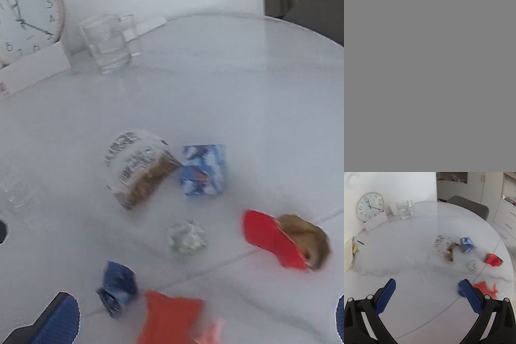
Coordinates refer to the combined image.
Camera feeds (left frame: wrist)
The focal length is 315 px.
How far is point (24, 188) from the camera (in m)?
0.446
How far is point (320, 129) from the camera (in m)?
0.433
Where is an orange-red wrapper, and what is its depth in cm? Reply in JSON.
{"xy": [168, 339], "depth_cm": 26.2}
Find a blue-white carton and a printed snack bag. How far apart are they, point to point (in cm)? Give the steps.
Blue-white carton: pixel (204, 170), depth ≈ 35.6 cm
Printed snack bag: pixel (137, 167), depth ≈ 38.2 cm
Offset in the image plane ≈ 8.4 cm
Depth offset = 38.2 − 35.6 = 2.6 cm
Straight-line distance = √(offset in the image plane² + depth offset²) = √(8.4² + 2.6²) = 8.8 cm
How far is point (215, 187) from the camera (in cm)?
35.6
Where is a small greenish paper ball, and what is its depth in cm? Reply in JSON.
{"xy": [187, 237], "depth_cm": 32.8}
